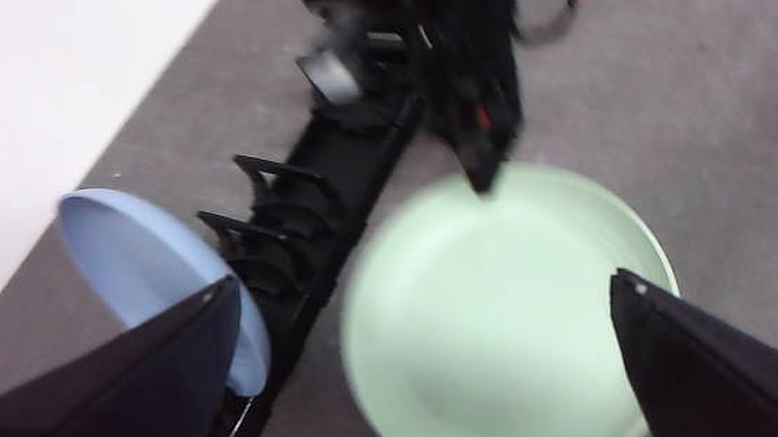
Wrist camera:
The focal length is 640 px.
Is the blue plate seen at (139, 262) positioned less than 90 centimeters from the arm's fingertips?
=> yes
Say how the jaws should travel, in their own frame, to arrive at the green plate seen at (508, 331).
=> right: 5.0 centimeters; down: 16.2 centimeters; forward: 21.7 centimeters
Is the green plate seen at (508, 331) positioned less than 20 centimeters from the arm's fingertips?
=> no
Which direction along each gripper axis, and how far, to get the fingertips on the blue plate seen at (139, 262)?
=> left: 22.7 centimeters; down: 17.9 centimeters; forward: 33.4 centimeters
